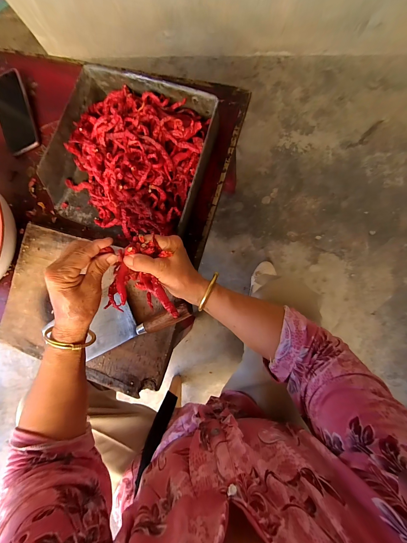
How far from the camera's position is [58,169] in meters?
0.416

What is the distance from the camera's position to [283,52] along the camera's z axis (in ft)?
2.553

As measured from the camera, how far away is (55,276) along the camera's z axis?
0.246 metres

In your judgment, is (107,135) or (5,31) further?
(5,31)

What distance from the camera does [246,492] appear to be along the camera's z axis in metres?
0.216

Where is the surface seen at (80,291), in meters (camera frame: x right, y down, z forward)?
(-0.146, 0.024, 0.263)

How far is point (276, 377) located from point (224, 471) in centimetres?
13.2

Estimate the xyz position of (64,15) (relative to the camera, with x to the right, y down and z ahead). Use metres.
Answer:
(-0.487, -0.897, 0.776)

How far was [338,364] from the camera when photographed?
0.264 metres

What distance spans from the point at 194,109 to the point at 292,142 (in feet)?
1.786

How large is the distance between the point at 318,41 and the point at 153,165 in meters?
0.824

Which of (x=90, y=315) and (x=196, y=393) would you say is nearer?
(x=90, y=315)

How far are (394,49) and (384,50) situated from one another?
28mm

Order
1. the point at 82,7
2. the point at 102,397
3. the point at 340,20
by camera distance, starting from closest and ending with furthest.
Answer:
the point at 102,397
the point at 340,20
the point at 82,7

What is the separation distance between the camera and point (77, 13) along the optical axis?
0.760 m

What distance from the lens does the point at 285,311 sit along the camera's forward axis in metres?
0.313

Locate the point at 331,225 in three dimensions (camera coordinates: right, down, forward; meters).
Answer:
(0.434, -0.156, 0.749)

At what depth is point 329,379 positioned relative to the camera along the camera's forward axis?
257mm

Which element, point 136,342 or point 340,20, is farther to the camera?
point 340,20

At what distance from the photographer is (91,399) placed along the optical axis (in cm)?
44.0

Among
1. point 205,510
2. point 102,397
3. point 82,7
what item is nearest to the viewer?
point 205,510

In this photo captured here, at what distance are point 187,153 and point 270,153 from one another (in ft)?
1.697

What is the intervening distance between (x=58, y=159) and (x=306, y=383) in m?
0.544
